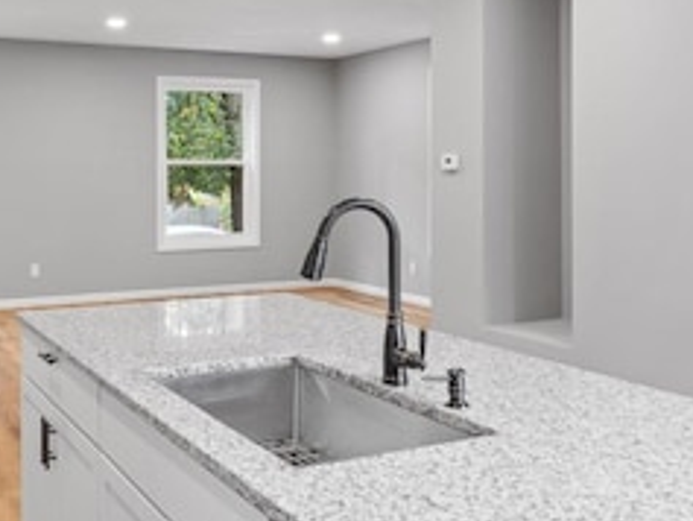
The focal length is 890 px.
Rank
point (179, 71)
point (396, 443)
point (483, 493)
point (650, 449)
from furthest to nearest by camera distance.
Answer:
point (179, 71) → point (396, 443) → point (650, 449) → point (483, 493)

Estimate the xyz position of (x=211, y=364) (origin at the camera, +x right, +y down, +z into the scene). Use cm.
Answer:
(-32, 24, 209)

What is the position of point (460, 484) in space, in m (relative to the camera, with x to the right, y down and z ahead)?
(0.15, 0.32, 1.36)

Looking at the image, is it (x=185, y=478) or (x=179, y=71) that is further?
(x=179, y=71)

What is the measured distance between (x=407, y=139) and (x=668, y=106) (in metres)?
4.86

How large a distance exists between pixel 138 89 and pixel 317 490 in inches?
303

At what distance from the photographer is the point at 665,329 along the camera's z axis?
13.0ft

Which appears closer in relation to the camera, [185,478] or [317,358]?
[185,478]

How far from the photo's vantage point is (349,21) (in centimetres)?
733

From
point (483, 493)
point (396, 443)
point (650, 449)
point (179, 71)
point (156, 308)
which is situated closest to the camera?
point (483, 493)

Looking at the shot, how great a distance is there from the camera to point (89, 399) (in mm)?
2116

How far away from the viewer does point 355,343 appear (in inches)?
91.0

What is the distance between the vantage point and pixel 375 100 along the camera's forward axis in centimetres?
903

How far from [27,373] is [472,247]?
2.82 m

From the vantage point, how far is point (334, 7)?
6.68 m

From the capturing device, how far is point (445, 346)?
7.52 ft

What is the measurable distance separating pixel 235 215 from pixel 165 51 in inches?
73.2

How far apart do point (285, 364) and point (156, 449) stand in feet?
1.68

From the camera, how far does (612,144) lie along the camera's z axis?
4.09 m

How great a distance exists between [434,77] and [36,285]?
15.3 ft

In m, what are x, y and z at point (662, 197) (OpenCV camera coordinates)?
(1.29, -0.28, 3.91)

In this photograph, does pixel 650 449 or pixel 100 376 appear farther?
pixel 100 376

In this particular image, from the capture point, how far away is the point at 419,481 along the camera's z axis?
1363 mm
